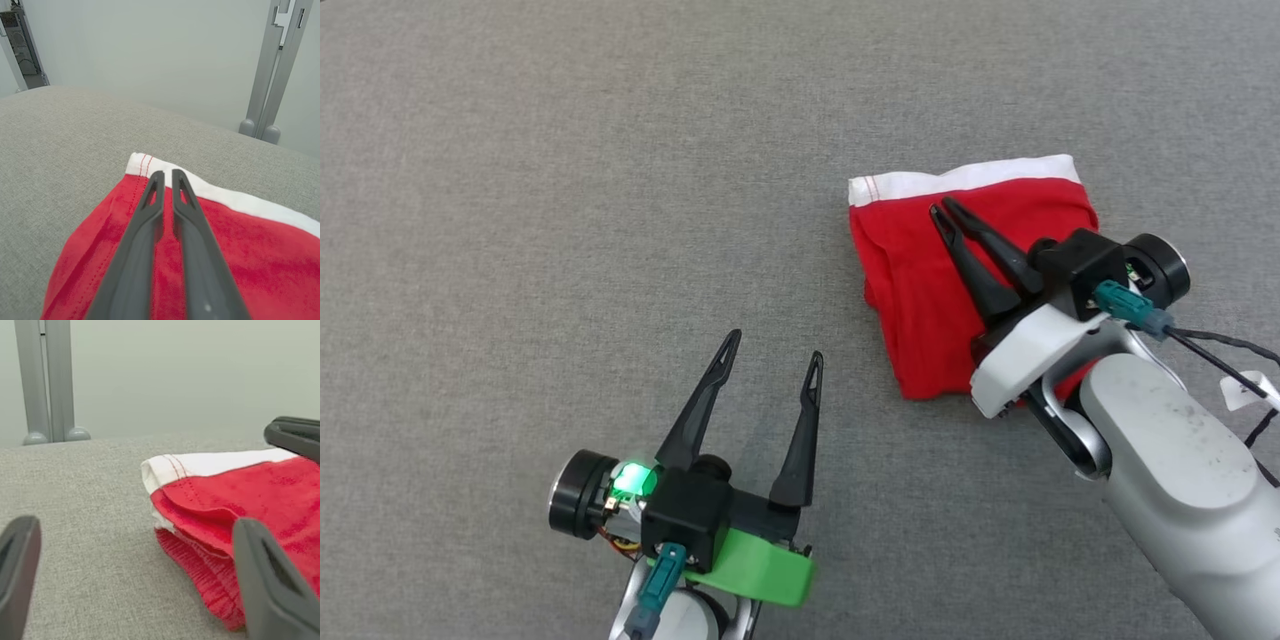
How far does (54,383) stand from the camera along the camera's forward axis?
27.98 inches

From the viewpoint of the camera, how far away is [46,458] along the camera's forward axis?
386 millimetres

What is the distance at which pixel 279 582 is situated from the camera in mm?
89

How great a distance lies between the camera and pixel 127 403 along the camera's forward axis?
0.765 m

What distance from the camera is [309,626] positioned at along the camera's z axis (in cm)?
7.8

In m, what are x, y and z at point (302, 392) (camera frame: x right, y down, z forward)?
(0.252, -0.156, 0.862)

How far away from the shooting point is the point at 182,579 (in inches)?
10.01

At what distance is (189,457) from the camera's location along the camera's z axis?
25.9 centimetres

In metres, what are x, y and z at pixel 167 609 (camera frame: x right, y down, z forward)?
(0.004, 0.066, 0.235)

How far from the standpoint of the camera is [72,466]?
0.374 m

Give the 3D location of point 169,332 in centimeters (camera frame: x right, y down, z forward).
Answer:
(1.5, -22.5, 73.0)

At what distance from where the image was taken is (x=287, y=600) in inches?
3.29
